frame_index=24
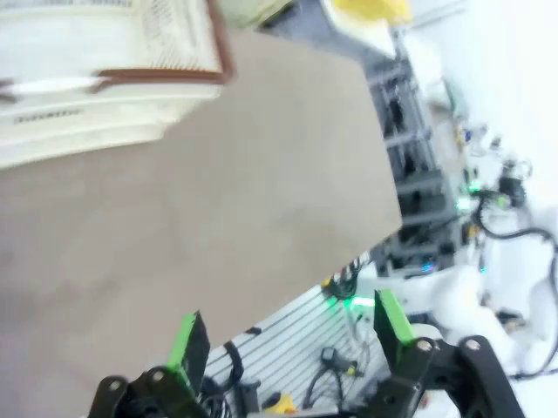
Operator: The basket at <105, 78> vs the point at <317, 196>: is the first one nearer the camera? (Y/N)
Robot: Y
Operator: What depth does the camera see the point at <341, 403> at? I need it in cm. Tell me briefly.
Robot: Looks like 90.8 centimeters.
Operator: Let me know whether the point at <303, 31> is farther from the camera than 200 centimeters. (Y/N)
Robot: N
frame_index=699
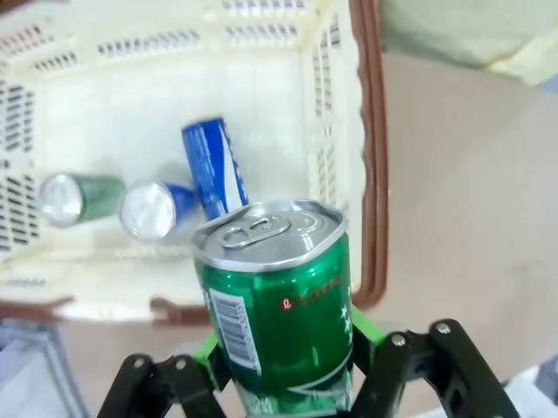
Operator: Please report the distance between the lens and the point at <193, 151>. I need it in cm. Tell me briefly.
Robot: It's 32.2 centimeters away.
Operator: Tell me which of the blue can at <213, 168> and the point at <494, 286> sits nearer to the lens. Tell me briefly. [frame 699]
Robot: The blue can at <213, 168>.
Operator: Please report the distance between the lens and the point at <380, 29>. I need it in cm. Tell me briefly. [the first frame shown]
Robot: Its depth is about 130.0 centimeters.
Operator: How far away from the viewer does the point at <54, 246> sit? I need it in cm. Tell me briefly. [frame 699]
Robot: Its depth is about 35.9 centimeters.
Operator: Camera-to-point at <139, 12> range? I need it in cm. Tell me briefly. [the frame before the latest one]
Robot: Roughly 41.9 centimeters from the viewpoint.
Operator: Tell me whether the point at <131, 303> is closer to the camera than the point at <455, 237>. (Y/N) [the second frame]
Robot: Y
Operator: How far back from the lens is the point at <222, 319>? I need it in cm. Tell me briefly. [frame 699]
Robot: Its depth is about 9.9 centimeters.
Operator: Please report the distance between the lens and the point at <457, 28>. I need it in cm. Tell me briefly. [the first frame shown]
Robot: About 328.6 centimeters from the camera.
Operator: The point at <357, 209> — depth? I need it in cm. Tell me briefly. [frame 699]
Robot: About 21.0 centimeters from the camera.
